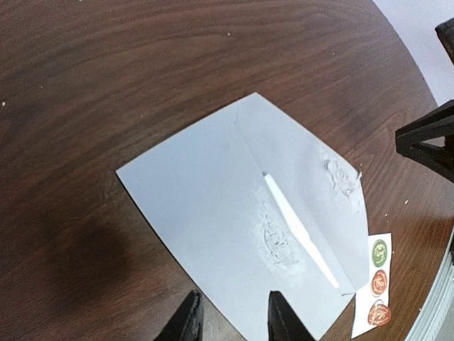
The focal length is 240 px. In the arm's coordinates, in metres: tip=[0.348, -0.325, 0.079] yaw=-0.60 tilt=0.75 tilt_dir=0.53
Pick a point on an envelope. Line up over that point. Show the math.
Envelope: at (197, 187)
Where the gripper would land: (199, 276)
Offset right in the image ≈ -0.003 m
Offset up in the image ≈ 0.062 m
Image right, in the arm's axes = (cos(yaw), sin(yaw)) = (cos(-0.60), sin(-0.60)) = (0.825, -0.565)
Image up, in the arm's axes = (-sin(yaw), cos(yaw)) = (0.565, 0.825)
Move = offset right × image right + offset up × image up = -0.003 × (0.825, -0.565) + 0.062 × (0.565, 0.825) = (0.033, 0.053) m
Target = tip + move = (0.348, -0.325) + (0.033, 0.053) = (0.381, -0.272) m
Length of the move = √(0.033² + 0.053²) = 0.062 m
Lined up before moving (within 0.02 m)? 0.062 ≥ 0.02, so no
